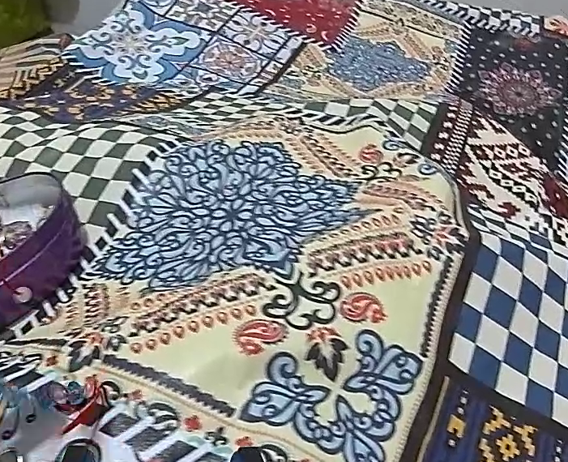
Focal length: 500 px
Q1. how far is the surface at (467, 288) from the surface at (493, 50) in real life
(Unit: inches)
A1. 19.3

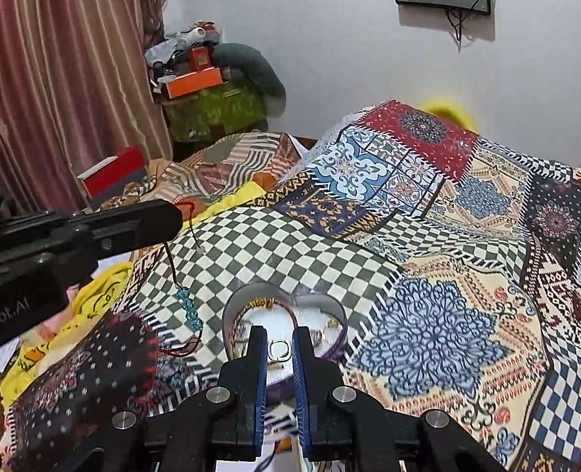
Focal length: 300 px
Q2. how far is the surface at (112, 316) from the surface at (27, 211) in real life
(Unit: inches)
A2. 62.2

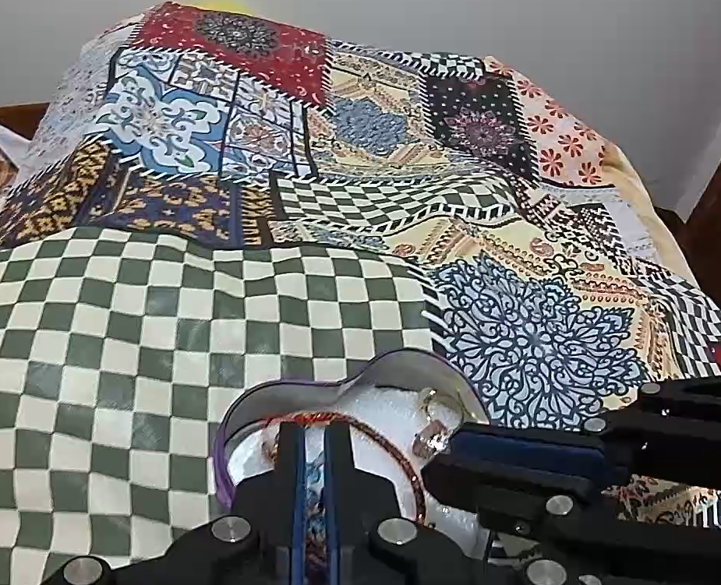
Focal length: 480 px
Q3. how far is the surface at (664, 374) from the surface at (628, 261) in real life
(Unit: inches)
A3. 8.5

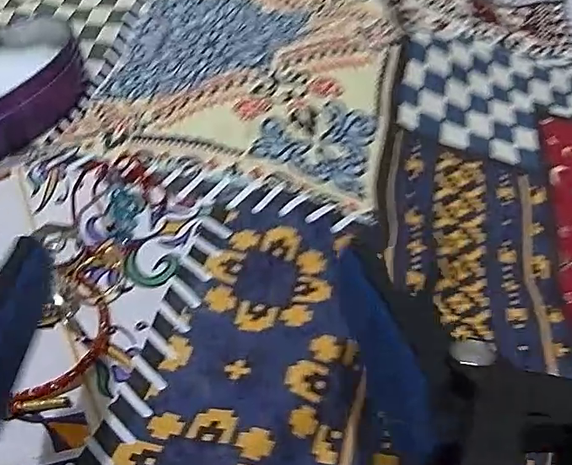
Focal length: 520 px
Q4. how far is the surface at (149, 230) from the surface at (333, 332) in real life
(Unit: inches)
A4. 3.0

